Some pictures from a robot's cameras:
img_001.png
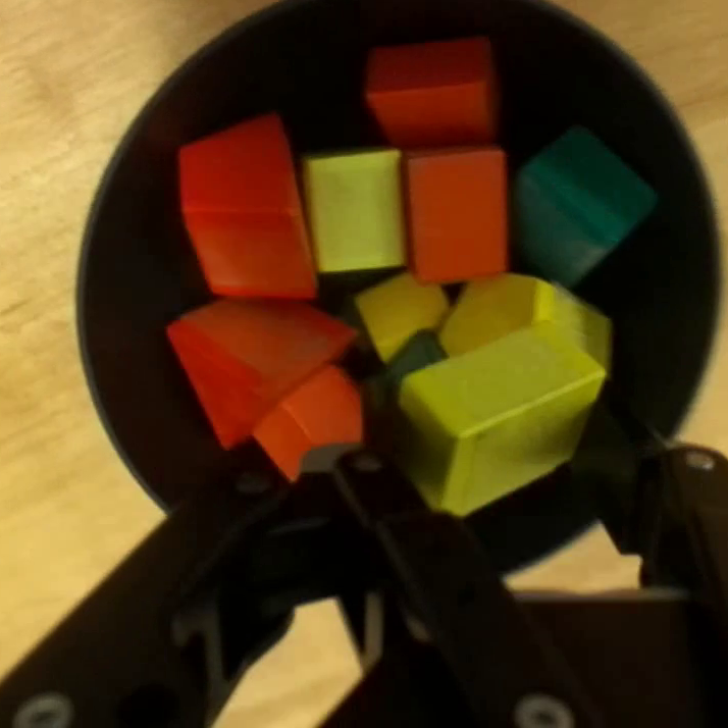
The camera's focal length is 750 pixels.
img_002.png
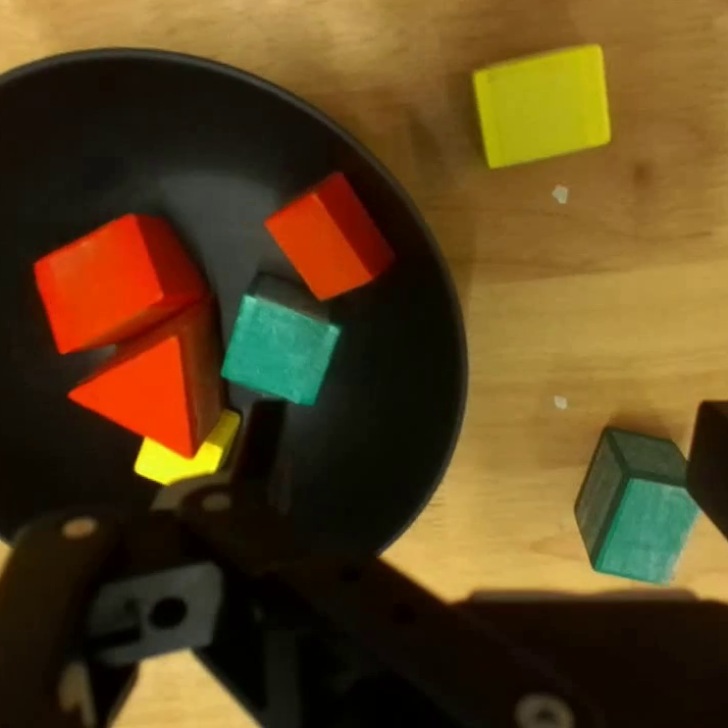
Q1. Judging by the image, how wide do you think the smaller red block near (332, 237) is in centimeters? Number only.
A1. 2.8

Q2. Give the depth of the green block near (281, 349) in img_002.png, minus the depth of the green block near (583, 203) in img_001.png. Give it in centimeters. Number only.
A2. 4.0

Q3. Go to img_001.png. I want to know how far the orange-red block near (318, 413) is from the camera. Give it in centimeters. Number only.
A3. 21.5

